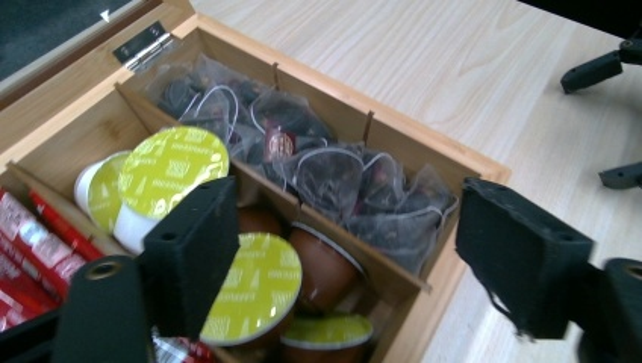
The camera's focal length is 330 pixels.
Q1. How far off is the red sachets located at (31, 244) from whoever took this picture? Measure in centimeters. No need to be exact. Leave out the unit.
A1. 16

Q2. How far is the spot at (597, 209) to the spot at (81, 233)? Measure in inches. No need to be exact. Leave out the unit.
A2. 13

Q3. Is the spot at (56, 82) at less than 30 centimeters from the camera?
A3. Yes

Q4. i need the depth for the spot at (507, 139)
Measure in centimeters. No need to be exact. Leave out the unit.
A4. 27

